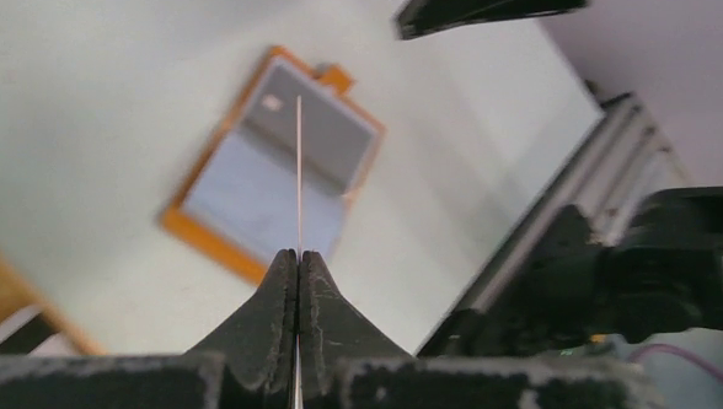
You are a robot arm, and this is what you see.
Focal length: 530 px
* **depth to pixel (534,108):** 531 mm
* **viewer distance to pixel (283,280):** 116 mm
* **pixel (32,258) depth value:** 252 mm
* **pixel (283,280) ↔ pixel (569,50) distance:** 623 mm
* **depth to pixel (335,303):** 101 mm
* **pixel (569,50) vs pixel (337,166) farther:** Pixel (569,50)
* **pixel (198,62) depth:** 338 mm
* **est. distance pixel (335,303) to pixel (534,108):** 476 mm
